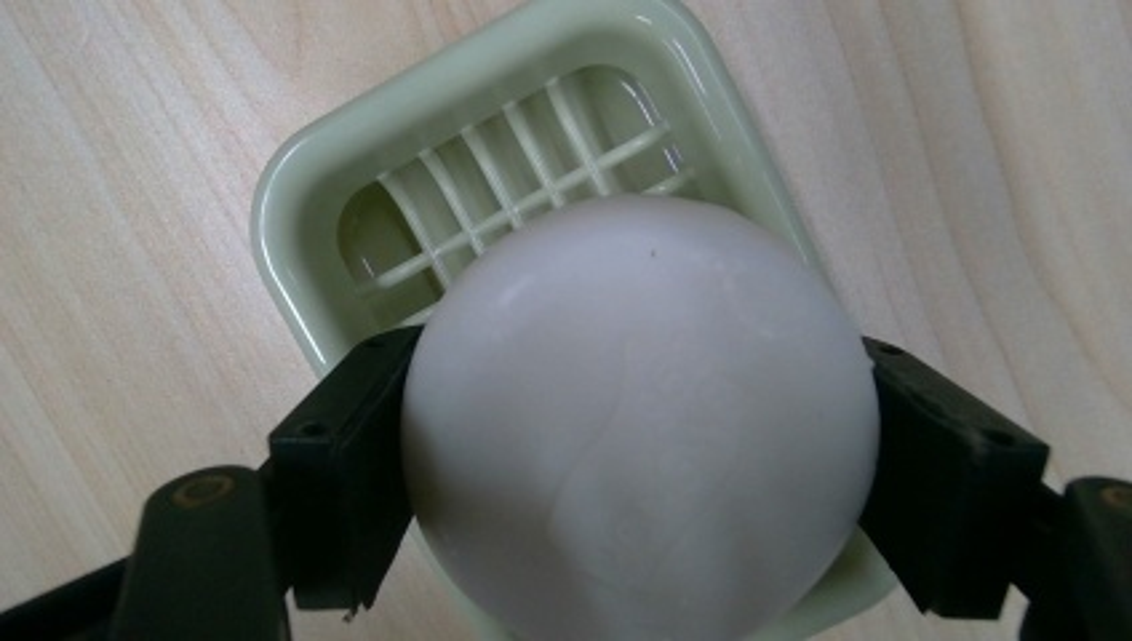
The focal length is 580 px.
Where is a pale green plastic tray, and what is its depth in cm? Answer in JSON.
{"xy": [572, 108], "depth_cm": 11.0}
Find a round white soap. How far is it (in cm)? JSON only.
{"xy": [639, 439], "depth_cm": 6.9}
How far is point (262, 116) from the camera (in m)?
0.125
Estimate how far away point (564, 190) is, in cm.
11.4
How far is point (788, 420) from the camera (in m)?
0.070
